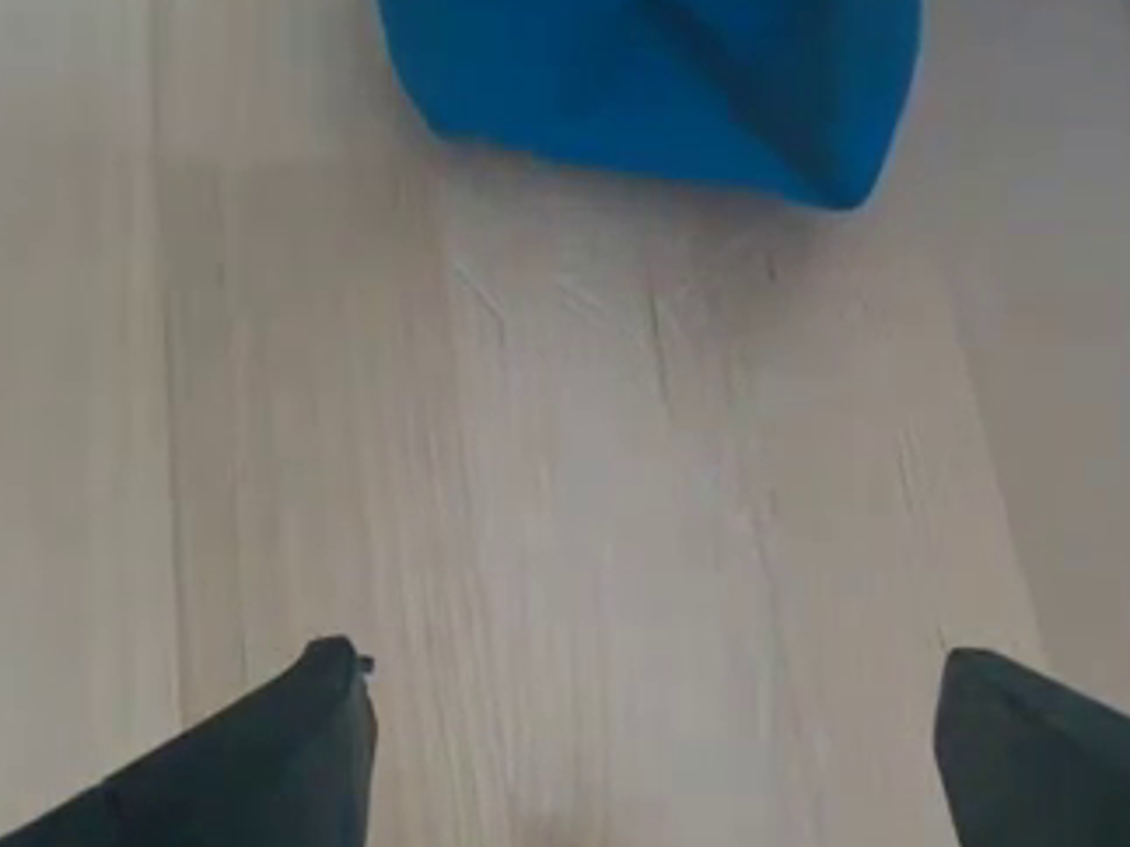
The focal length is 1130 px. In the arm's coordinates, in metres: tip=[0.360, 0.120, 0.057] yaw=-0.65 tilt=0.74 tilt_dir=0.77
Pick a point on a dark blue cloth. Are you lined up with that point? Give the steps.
Dark blue cloth: at (645, 26)
Going straight down, the gripper lands at: (568, 810)
Gap right in the picture ≈ 0.008 m
Gap up in the picture ≈ 0.118 m
Picture right, in the arm's axes = (cos(yaw), sin(yaw)) = (cos(-0.65), sin(-0.65)) = (0.796, -0.605)
Picture up, in the arm's axes = (-sin(yaw), cos(yaw)) = (0.605, 0.796)
Move = gap right * picture right + gap up * picture up = 0.008 * (0.796, -0.605) + 0.118 * (0.605, 0.796) = (0.078, 0.089) m
New position = tip + move = (0.360, 0.120) + (0.078, 0.089) = (0.438, 0.209) m
Distance to move = sqrt(0.078^2 + 0.089^2) = 0.118 m
Lined up (within 0.02 m)? 0.118 >= 0.02, so no
